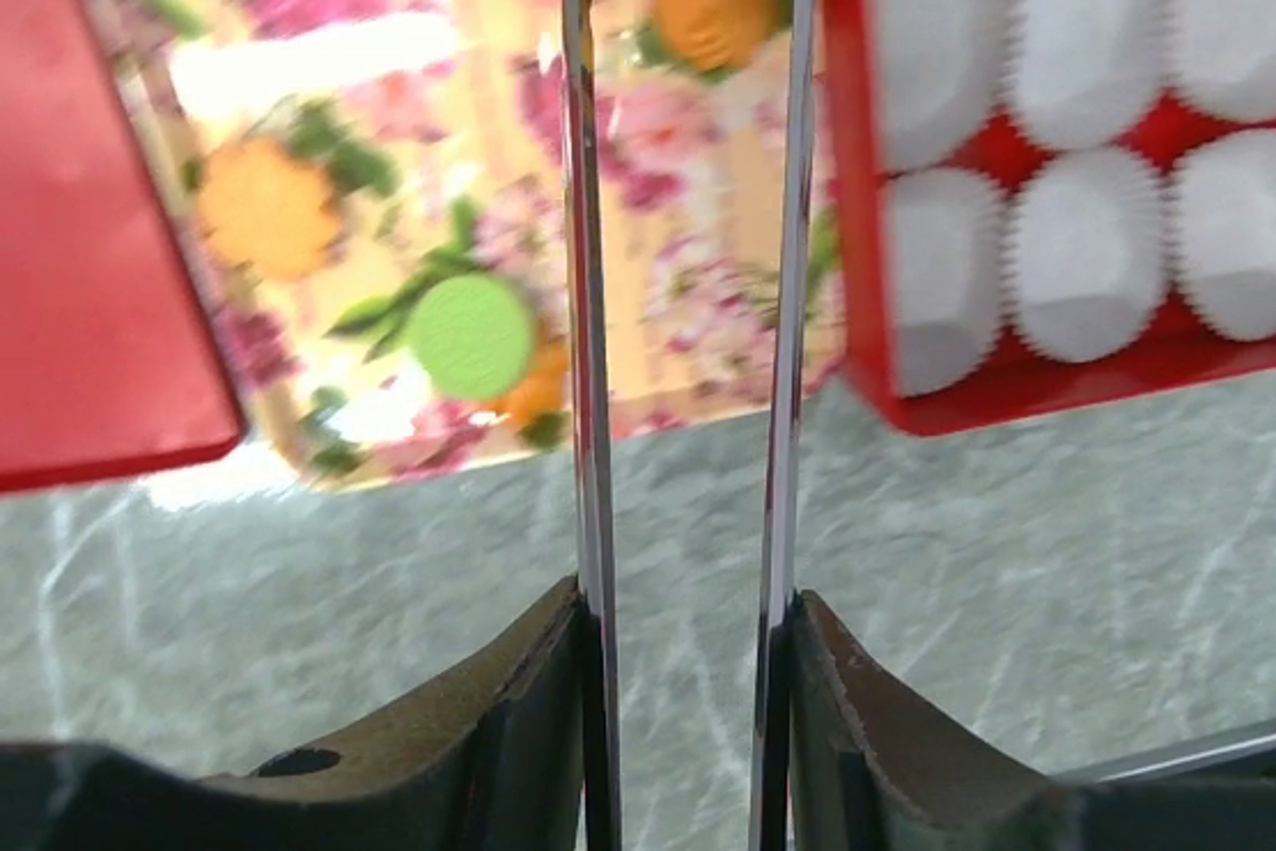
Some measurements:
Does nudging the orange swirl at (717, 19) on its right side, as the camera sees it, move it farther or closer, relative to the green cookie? Closer
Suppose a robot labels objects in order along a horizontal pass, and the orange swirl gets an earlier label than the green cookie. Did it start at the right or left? Right
